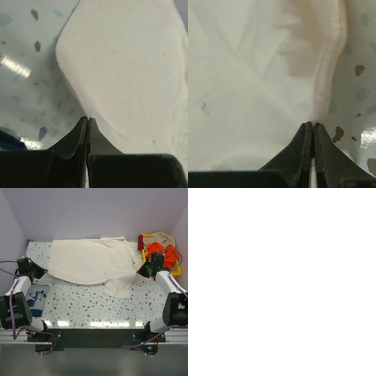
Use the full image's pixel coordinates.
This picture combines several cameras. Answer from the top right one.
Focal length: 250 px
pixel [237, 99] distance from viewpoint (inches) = 12.3
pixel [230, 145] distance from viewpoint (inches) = 13.5
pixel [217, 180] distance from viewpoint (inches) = 1.4
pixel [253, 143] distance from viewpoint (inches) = 12.5
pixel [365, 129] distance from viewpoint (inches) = 9.1
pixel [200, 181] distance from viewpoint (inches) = 1.4
